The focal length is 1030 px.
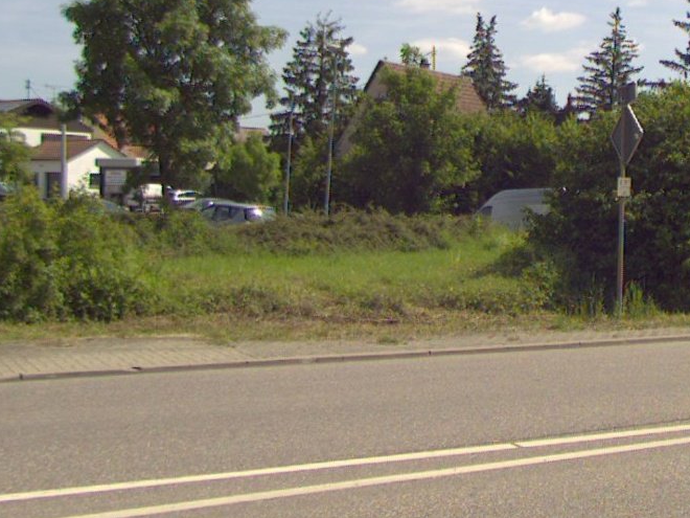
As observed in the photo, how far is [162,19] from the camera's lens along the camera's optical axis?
24.6 meters

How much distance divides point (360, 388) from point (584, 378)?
2026 millimetres

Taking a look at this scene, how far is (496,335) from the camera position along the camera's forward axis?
11403 millimetres

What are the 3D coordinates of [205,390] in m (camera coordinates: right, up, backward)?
(-1.07, -0.99, -8.24)

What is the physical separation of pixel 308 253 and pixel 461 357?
1366 centimetres

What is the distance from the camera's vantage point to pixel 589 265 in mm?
20855

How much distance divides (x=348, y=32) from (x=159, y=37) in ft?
149

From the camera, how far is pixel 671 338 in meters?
11.8

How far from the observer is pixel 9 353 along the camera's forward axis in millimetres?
10001

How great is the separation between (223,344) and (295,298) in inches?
247

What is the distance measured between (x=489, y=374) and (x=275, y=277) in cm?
833

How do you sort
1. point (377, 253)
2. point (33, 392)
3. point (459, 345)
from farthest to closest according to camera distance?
point (377, 253)
point (459, 345)
point (33, 392)

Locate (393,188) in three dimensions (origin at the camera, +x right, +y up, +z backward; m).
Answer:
(1.89, 2.53, -38.52)

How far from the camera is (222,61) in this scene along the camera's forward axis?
25.3m

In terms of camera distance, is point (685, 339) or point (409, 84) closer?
point (685, 339)

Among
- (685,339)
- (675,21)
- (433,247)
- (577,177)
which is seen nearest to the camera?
(685,339)

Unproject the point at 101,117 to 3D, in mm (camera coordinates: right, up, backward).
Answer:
(-5939, 3363, -26160)

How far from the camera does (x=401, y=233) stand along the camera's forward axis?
101 ft

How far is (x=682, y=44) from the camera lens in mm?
62786

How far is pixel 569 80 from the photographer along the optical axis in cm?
7152

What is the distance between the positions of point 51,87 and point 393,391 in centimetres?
2025

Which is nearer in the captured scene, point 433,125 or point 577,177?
point 577,177

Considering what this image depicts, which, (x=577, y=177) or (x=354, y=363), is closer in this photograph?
(x=354, y=363)
